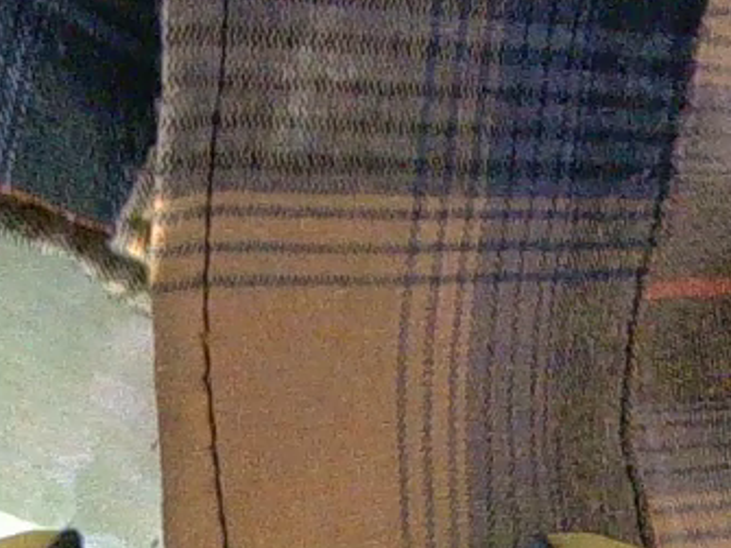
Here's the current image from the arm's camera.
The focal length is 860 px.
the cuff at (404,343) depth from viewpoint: 91 mm
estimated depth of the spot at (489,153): 90 mm
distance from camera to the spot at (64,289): 105 mm
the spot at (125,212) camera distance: 82 mm
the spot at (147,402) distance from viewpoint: 112 mm
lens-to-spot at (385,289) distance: 89 mm
